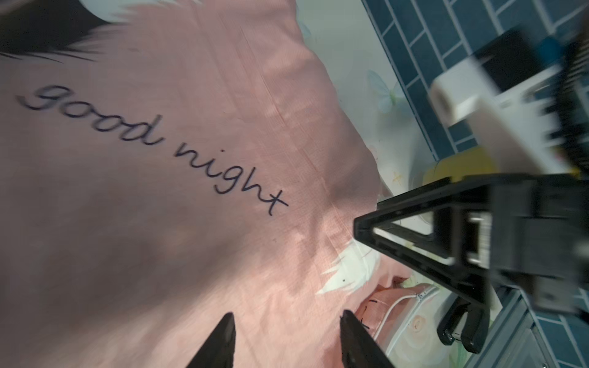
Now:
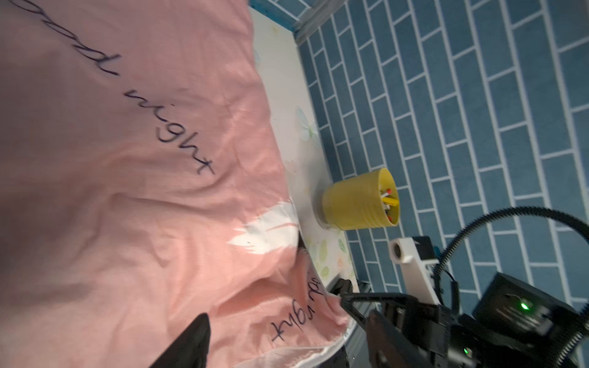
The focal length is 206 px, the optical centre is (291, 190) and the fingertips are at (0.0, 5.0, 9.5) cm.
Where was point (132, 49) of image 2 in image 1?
[172, 99]
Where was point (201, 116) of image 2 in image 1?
[255, 144]
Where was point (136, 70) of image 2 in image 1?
[180, 120]
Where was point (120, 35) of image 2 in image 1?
[157, 89]
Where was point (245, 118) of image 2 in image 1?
[306, 116]
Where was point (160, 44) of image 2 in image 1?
[197, 75]
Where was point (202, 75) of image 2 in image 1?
[246, 88]
